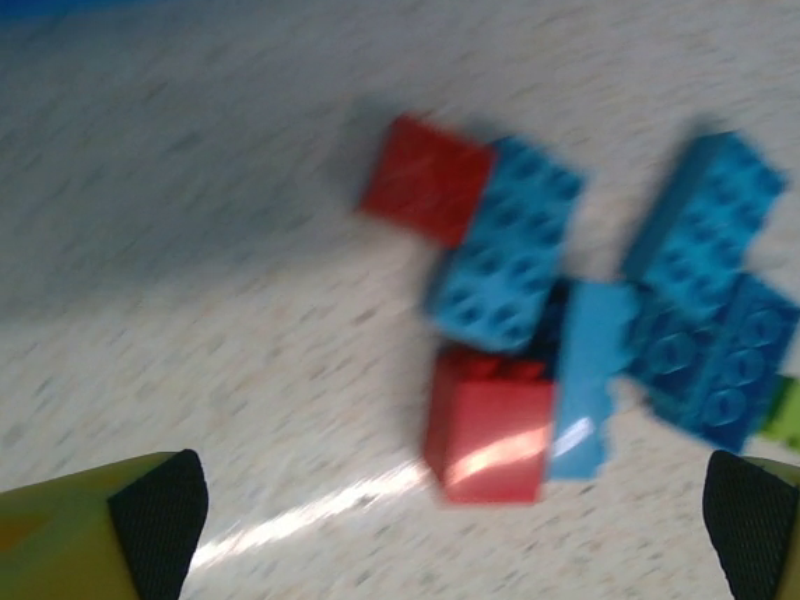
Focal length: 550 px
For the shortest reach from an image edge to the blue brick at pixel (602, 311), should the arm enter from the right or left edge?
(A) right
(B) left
(A)

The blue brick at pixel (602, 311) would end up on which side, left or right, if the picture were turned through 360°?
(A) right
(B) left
(A)

